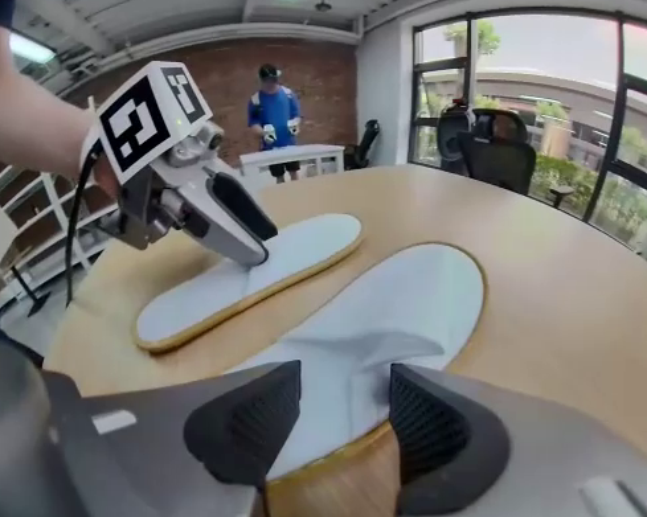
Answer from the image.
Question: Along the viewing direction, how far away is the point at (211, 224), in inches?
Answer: 6.2 in

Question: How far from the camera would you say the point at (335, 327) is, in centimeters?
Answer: 11.6 cm

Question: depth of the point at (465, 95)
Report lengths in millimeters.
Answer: 1635 mm

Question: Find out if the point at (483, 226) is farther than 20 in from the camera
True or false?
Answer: false

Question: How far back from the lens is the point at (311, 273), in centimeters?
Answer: 18.8 cm

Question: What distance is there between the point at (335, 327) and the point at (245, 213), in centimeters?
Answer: 17.1 cm

